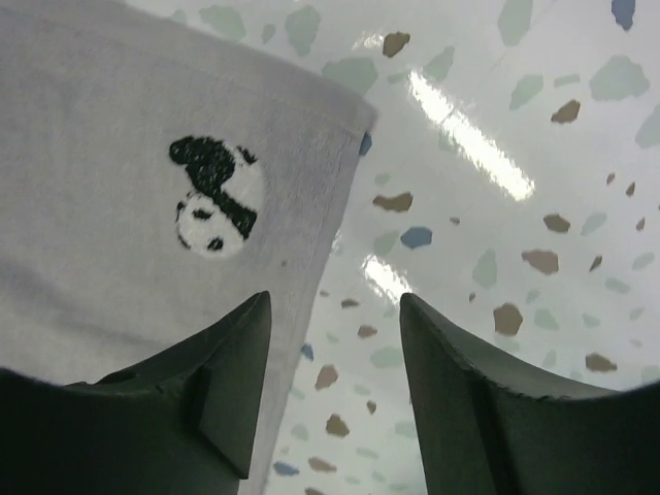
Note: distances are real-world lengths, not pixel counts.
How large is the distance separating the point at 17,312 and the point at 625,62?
34.7cm

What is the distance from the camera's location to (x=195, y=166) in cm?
20.1

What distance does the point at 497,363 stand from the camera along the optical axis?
84 mm

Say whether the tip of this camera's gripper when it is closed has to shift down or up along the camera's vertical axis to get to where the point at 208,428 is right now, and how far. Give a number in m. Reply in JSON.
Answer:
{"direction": "down", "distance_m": 0.017}

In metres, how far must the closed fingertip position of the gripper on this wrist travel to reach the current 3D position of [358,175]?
0.074

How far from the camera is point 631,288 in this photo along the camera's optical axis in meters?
0.210

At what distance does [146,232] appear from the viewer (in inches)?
8.52

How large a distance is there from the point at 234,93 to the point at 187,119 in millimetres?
27

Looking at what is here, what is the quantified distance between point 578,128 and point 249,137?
15.1cm

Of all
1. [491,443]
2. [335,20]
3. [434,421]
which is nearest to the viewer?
[491,443]

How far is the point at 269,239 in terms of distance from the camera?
0.214m

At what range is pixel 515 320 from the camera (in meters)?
0.223

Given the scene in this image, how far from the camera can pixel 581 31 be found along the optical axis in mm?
166

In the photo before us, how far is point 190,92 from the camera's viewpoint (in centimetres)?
18.7

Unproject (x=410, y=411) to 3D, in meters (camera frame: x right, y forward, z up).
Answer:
(0.046, 0.254, -0.099)

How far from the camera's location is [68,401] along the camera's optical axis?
4.3 cm

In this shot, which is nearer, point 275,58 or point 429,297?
point 275,58

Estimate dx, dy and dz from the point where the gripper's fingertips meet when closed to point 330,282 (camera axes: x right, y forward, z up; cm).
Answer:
(-0.3, 7.2, 0.3)

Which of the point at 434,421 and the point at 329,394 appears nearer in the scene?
the point at 434,421

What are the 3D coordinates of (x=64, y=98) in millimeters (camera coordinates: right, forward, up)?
(-131, 192, 75)

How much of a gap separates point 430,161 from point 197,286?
0.465 feet

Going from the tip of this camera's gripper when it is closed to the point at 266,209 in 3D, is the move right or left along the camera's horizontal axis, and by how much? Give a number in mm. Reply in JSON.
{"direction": "left", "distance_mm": 35}

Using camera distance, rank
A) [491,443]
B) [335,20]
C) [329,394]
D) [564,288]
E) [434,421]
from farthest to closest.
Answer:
[329,394] > [564,288] > [335,20] > [434,421] > [491,443]

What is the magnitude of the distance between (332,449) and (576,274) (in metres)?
0.187

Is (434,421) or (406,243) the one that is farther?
(406,243)

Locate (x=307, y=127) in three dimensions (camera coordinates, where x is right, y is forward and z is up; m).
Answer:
(-0.014, 0.190, 0.059)
